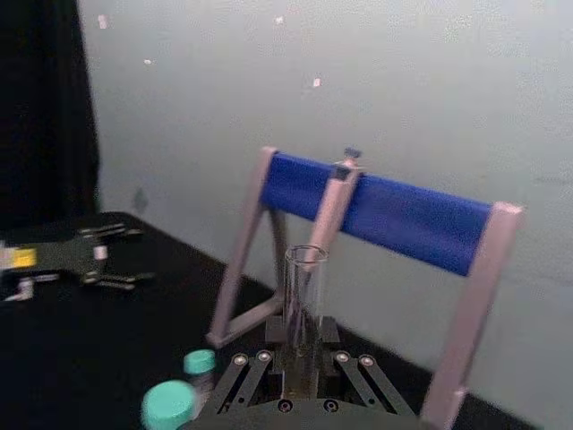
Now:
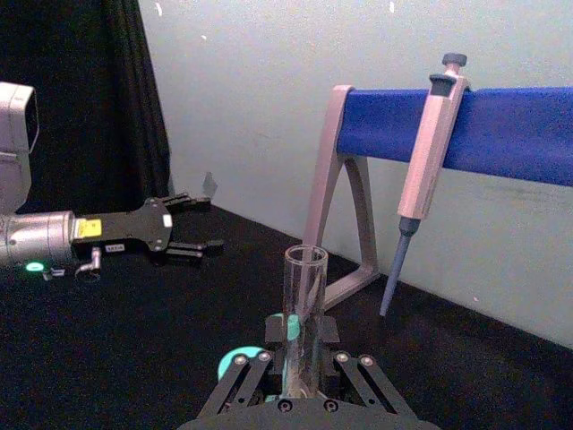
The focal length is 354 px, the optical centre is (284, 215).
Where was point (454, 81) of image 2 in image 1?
[351, 170]
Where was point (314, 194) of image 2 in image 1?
[239, 236]
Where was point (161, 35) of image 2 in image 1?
[102, 48]
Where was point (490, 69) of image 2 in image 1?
[385, 149]
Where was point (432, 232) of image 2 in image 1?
[336, 270]
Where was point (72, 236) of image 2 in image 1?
[5, 265]
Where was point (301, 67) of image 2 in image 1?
[237, 112]
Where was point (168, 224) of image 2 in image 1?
[102, 256]
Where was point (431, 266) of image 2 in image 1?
[333, 298]
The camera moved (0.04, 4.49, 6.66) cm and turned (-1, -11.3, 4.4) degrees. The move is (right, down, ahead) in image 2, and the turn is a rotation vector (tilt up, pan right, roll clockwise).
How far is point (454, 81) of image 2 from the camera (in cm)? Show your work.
Match in image 1: (351, 170)
Lens distortion: small
Without the rotation = (351, 170) rotated by (1, 11.3, -4.4) degrees = (423, 153)
Parallax in y = 153 - 81 = 72 px
Pixels from centre = 153 - 215 = -62 px
Depth = (focal length * move down - pixels from centre * move ahead) / parallax = (354 * 4.49 - (-62) * 6.66) / 72 = (1589.46 - (-412.92)) / 72 = 2002.38 / 72 = 27.8 cm
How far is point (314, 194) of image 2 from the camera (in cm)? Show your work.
Match in image 1: (239, 236)
Lens distortion: small
Without the rotation = (239, 236) rotated by (1, 11.3, -4.4) degrees = (311, 230)
Parallax in y = 230 - 194 = 36 px
Pixels from centre = 230 - 215 = 15 px
Depth = (focal length * move down - pixels from centre * move ahead) / parallax = (354 * 4.49 - 15 * 6.66) / 36 = (1589.46 - 99.9) / 36 = 1489.56 / 36 = 41.4 cm
